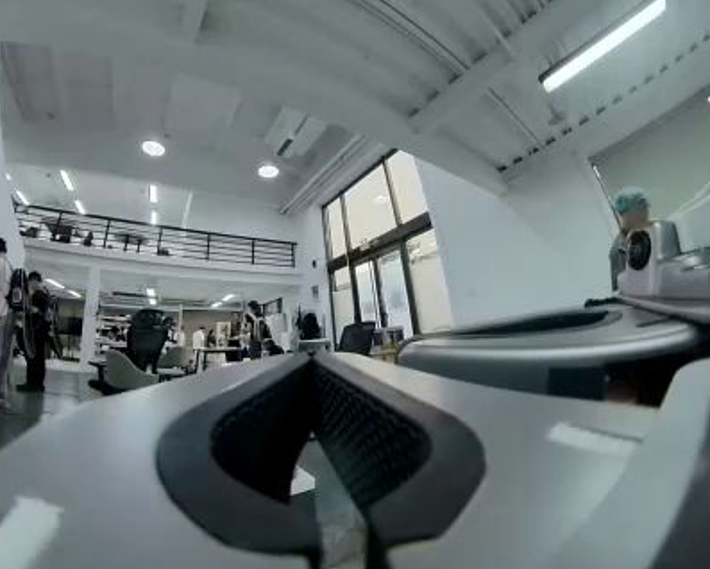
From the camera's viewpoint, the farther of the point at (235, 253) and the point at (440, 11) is the point at (235, 253).
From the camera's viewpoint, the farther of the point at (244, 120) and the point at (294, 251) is the point at (294, 251).
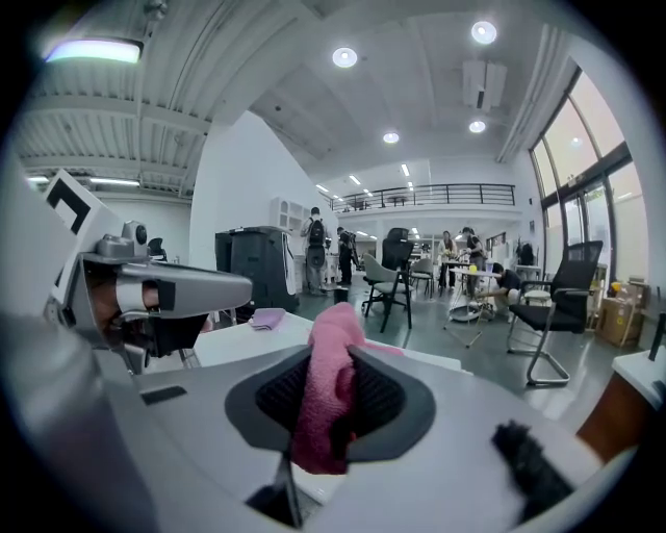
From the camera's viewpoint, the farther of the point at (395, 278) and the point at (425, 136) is the point at (425, 136).
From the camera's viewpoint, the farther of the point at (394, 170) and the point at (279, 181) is the point at (394, 170).
